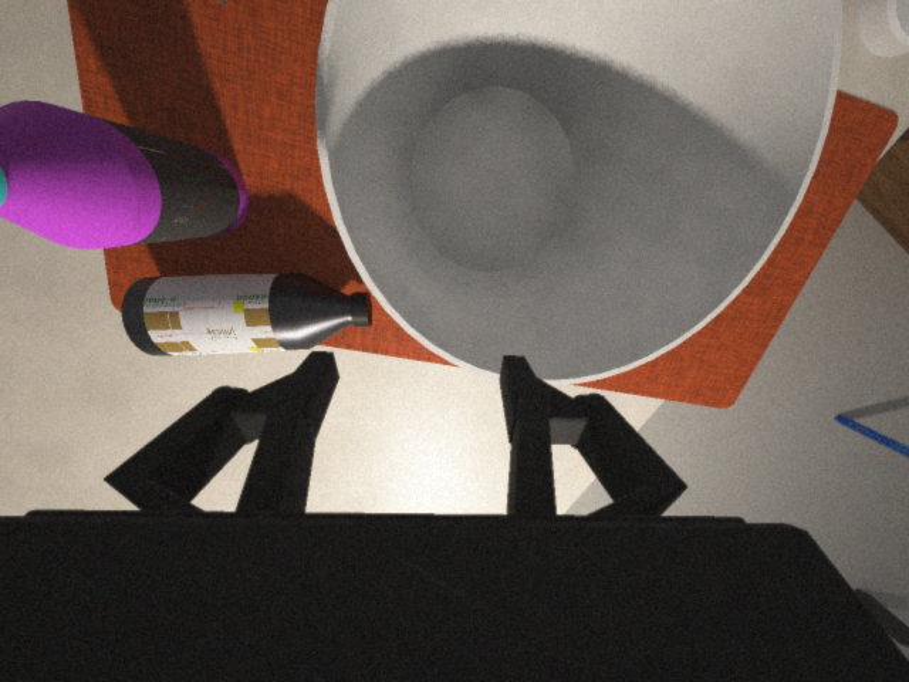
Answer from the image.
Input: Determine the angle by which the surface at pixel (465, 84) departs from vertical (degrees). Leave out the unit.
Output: 14
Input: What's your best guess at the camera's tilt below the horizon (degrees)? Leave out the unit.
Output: 68
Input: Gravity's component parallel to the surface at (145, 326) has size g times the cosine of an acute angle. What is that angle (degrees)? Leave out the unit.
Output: 86
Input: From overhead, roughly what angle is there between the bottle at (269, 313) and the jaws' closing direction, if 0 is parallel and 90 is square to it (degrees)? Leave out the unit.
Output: 2
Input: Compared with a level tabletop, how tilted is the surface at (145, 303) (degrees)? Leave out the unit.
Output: 34
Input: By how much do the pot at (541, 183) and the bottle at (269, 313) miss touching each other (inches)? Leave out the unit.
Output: 2.2
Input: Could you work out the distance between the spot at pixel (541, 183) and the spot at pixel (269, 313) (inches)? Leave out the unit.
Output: 9.9
